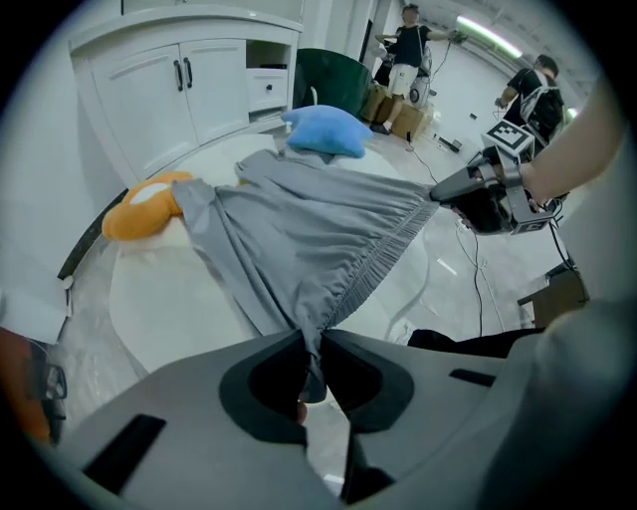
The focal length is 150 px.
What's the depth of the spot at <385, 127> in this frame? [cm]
146.8 centimeters
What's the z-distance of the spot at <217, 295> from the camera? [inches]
8.0 inches
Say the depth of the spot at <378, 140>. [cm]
129.7 centimeters
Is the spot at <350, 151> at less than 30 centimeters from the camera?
Nope
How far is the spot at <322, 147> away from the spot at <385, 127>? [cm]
185.4 centimeters
